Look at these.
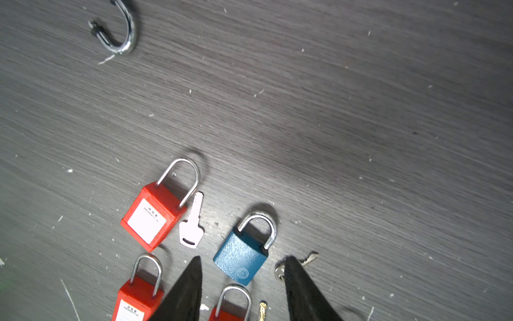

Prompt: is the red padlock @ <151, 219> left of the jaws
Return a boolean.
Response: true

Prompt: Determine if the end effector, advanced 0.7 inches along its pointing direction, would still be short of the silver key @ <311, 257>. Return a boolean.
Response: true

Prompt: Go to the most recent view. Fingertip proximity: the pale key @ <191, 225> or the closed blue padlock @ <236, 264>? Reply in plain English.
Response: That would be the closed blue padlock.

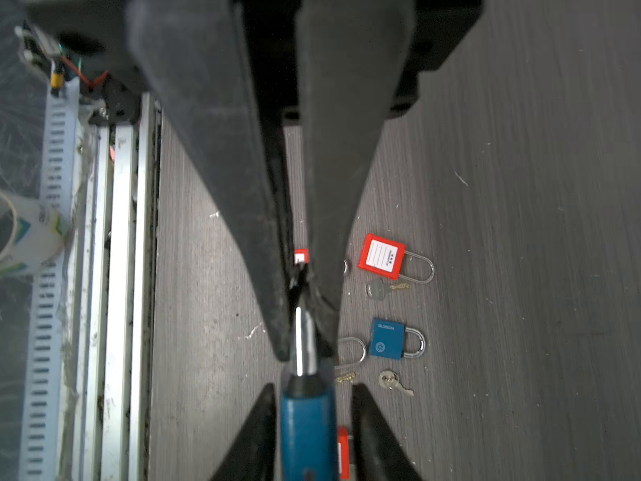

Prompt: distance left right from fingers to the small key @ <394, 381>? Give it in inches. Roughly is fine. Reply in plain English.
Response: Maybe 3 inches to the right.

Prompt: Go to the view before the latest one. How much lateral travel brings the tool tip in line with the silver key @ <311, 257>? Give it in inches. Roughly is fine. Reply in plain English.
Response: Around 2 inches to the right.

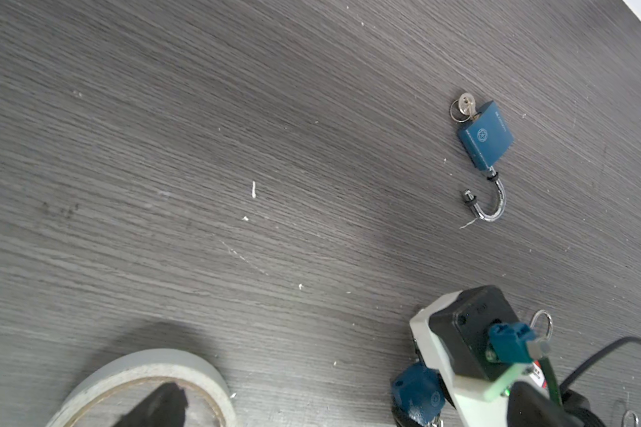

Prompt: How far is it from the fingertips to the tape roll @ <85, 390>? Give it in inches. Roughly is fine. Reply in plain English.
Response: approx 5 inches

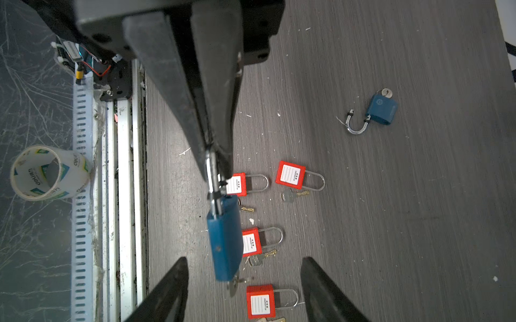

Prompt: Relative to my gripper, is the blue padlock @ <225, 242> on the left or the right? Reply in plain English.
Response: Hmm, left.

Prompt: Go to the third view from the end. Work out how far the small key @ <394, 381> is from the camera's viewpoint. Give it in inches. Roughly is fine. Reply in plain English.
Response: Approximately 12 inches.

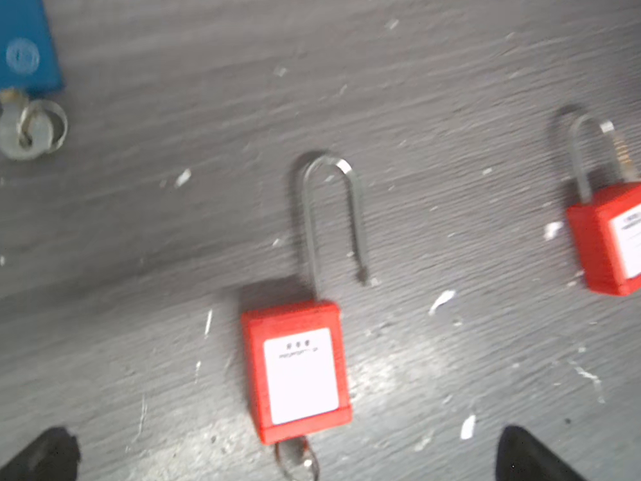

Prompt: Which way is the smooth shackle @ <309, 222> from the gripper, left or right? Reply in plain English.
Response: I'm going with right.

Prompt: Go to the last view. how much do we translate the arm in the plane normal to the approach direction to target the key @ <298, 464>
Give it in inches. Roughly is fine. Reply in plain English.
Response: I'd say 0 inches to the right and 4 inches down.

